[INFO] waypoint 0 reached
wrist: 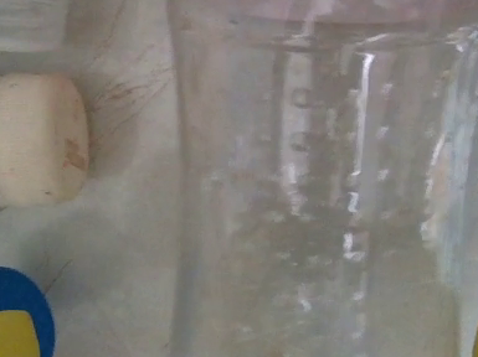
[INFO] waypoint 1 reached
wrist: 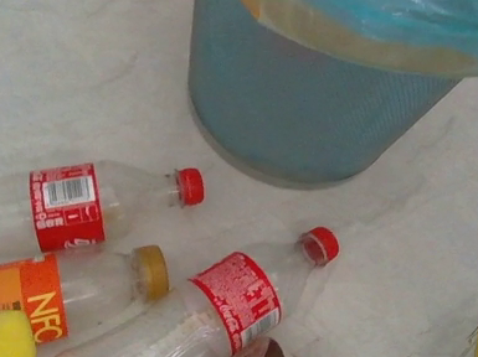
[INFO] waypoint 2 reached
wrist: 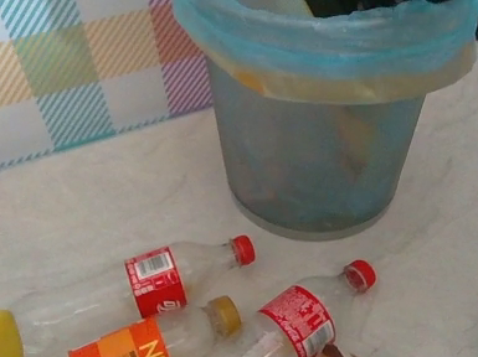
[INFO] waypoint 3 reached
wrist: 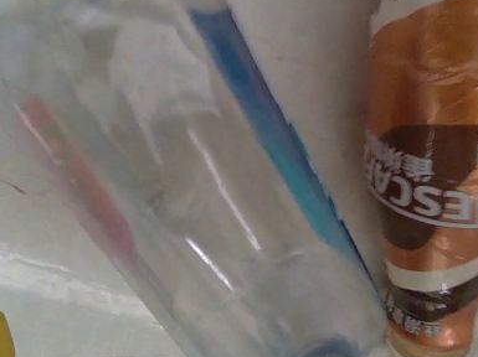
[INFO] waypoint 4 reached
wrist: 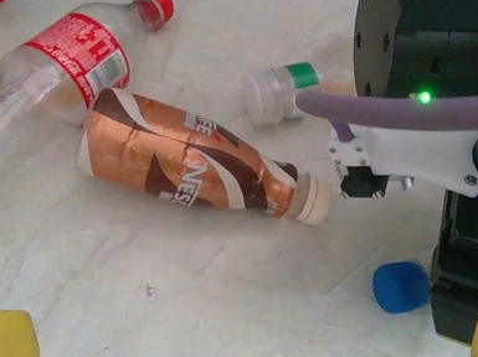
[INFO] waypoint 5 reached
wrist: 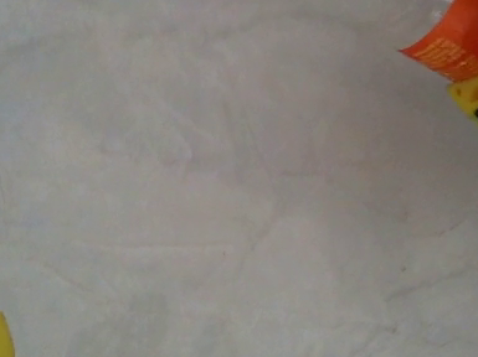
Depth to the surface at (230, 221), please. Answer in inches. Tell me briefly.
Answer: About 11.4 inches.
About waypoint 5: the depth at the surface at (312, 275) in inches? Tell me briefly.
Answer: It's roughly 11.4 inches from the lens.
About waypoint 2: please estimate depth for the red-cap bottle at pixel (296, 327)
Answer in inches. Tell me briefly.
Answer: It's 16.7 inches away.
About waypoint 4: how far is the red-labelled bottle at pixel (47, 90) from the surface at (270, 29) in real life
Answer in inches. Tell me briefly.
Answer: Best guess: 8.2 inches.
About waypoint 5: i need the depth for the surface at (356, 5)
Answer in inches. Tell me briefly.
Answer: It's about 13.8 inches away.
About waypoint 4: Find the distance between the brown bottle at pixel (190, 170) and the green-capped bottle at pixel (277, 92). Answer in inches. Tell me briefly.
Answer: Approximately 3.8 inches.
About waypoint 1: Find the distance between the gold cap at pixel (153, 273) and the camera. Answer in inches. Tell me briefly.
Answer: Depth: 13.9 inches.
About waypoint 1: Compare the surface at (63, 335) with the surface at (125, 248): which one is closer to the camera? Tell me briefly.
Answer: The surface at (63, 335) is in front.
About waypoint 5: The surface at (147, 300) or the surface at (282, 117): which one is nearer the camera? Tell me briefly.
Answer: the surface at (147, 300)
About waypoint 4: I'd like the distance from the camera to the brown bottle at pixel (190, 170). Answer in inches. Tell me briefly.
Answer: Its depth is about 11.4 inches.
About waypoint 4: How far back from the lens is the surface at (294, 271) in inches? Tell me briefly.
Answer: It's roughly 12.9 inches from the lens.
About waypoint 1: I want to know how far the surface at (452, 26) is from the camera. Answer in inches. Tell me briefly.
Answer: Close to 8.8 inches.
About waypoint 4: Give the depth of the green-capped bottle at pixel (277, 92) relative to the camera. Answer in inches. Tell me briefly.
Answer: About 13.6 inches.
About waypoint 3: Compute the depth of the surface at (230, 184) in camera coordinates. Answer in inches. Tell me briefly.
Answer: Close to 4.2 inches.
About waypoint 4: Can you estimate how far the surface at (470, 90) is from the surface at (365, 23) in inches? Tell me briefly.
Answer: Roughly 2.0 inches.
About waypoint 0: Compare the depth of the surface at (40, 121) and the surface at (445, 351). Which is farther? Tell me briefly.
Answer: I think the surface at (445, 351).
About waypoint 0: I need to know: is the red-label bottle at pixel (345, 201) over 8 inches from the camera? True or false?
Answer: False.
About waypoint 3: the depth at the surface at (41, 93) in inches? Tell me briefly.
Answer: I'd say 3.6 inches.
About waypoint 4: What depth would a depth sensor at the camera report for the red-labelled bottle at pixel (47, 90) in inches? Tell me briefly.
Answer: Close to 12.0 inches.
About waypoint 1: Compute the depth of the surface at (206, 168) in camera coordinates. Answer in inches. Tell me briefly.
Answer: The depth is 17.6 inches.
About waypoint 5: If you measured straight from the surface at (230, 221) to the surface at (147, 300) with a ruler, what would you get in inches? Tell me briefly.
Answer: The distance is about 2.5 inches.
